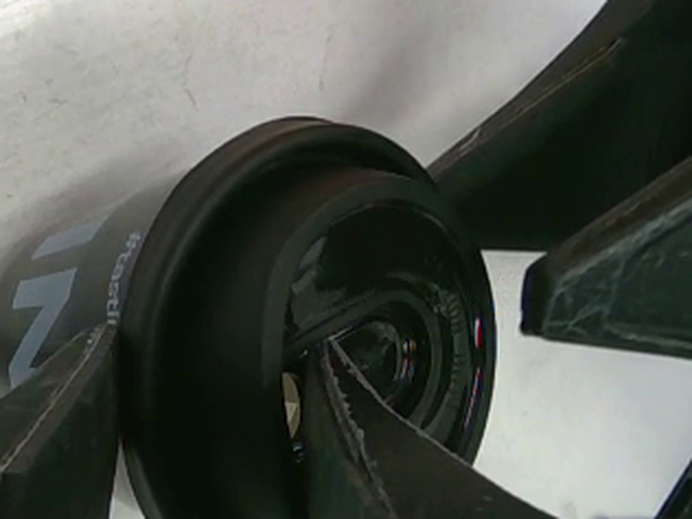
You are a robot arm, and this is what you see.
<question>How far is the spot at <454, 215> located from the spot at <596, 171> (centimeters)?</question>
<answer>6.1 centimeters</answer>
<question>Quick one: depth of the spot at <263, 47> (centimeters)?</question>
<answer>27.9 centimeters</answer>
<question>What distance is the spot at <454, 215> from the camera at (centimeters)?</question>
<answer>16.6 centimeters</answer>
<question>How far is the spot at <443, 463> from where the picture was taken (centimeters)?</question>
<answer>9.2 centimeters</answer>
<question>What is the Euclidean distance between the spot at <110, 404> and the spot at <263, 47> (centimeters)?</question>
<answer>17.4 centimeters</answer>
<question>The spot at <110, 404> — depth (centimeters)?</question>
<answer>13.1 centimeters</answer>
